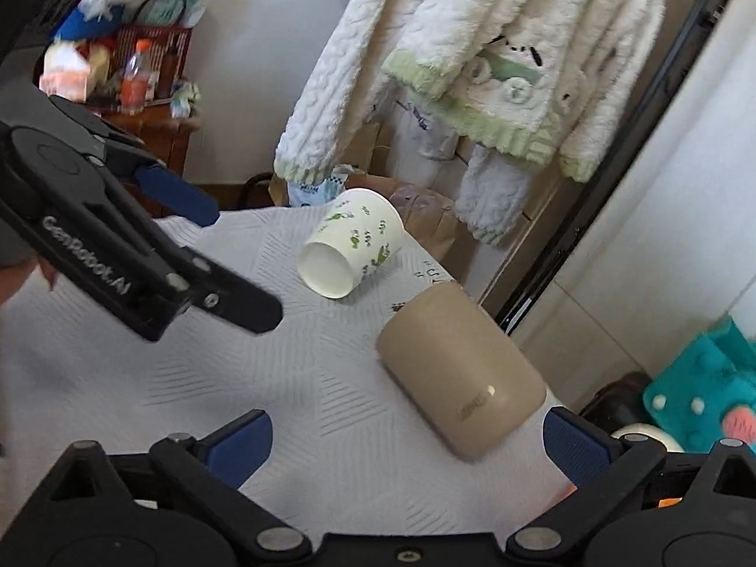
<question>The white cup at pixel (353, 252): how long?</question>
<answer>Around 3.9 inches.</answer>
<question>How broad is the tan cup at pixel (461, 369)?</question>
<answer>Around 4.2 inches.</answer>
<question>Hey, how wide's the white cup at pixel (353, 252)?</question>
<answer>Around 2.4 inches.</answer>
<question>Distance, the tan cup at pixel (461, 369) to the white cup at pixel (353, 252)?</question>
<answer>Around 4.9 inches.</answer>
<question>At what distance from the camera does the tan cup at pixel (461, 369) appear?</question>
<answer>Around 10.4 inches.</answer>
